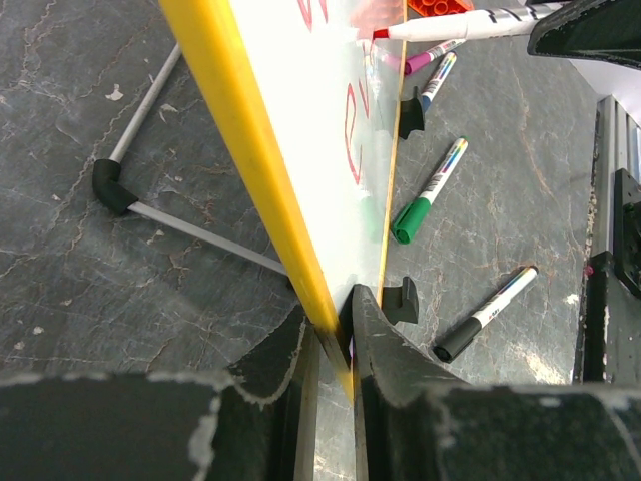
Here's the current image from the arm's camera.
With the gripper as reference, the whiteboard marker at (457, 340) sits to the right.
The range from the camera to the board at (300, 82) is seven centimetres.
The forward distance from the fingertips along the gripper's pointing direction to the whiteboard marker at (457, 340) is four centimetres.
